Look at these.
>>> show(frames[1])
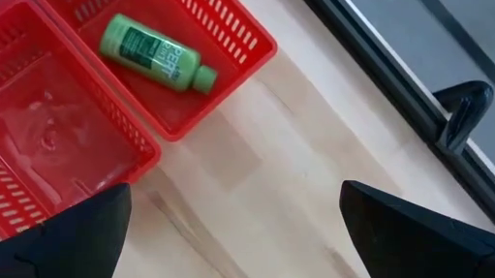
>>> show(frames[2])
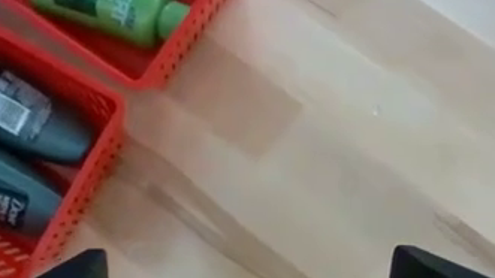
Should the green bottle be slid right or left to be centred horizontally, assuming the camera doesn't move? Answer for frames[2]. right
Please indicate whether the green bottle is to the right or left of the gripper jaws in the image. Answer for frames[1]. left
